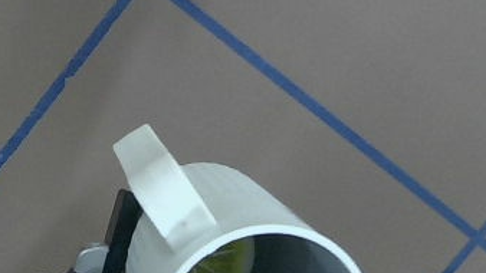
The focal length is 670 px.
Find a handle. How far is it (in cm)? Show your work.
Location: (168, 199)
Edges: (138, 201), (183, 172)
Size in pixels = sqrt((183 - 138)^2 + (201 - 172)^2) = 54 px
Physical size ≈ 2.0 cm
Depth = focal length * physical size / size in pixels = 670 * 2.0 / 54 = 24.8 cm
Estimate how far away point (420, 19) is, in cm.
56.3
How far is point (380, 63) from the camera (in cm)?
56.6
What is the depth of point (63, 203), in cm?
55.0
